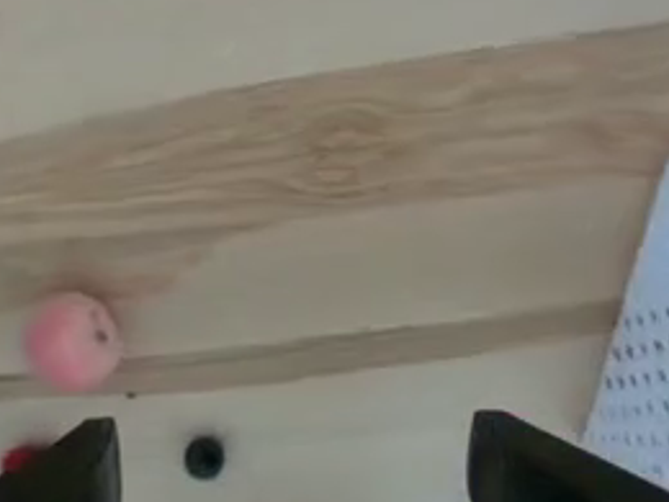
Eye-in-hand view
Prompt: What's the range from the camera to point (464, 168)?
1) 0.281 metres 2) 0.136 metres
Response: 1) 0.281 metres

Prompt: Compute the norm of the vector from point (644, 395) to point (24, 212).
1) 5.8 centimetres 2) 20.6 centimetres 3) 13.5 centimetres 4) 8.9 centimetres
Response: 2) 20.6 centimetres

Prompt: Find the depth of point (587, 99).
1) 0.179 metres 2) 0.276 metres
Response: 2) 0.276 metres

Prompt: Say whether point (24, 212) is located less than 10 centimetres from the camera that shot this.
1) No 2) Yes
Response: 1) No

